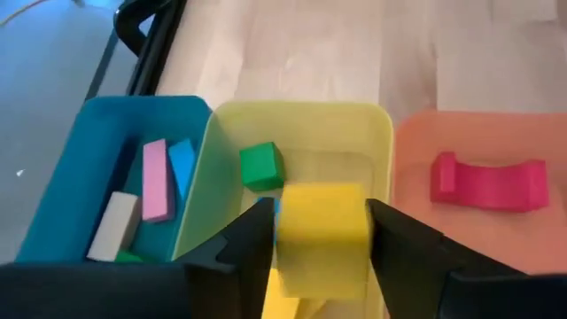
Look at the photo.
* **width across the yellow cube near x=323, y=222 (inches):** 1.1
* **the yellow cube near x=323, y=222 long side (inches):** 1.6
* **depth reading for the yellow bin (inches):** 9.0
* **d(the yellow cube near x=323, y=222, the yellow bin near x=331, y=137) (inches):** 5.7
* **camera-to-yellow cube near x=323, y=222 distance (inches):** 3.5
